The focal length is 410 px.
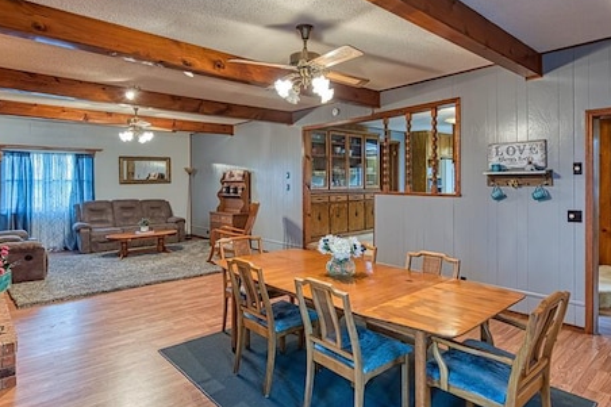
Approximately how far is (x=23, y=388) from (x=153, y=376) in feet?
2.72

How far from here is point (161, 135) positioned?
9305mm

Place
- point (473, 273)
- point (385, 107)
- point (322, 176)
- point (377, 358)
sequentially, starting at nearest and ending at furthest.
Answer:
point (377, 358)
point (473, 273)
point (385, 107)
point (322, 176)

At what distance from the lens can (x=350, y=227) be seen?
27.0ft

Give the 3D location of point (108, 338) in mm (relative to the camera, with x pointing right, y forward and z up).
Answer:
(-1724, 3682, -1179)

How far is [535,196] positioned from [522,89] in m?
1.06

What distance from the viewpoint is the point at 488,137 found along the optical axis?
4.23 m

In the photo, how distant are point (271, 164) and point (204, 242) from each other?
256 centimetres

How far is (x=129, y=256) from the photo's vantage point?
7.16 m

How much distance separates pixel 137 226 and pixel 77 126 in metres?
2.30

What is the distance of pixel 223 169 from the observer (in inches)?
343

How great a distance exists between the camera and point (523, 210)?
13.1 feet

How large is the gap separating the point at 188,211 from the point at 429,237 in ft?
21.7

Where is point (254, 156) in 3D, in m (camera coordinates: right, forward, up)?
(-0.98, 7.88, 0.93)

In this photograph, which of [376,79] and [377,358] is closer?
[377,358]

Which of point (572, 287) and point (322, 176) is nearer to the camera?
point (572, 287)

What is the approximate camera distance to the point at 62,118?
20.7 ft

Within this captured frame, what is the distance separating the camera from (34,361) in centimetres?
326

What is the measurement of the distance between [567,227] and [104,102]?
5275mm

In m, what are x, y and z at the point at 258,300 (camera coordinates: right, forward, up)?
(-0.31, 2.79, -0.65)

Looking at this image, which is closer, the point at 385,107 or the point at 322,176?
the point at 385,107

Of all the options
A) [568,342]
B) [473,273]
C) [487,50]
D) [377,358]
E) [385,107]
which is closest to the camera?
[377,358]

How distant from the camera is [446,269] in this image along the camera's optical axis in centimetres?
468
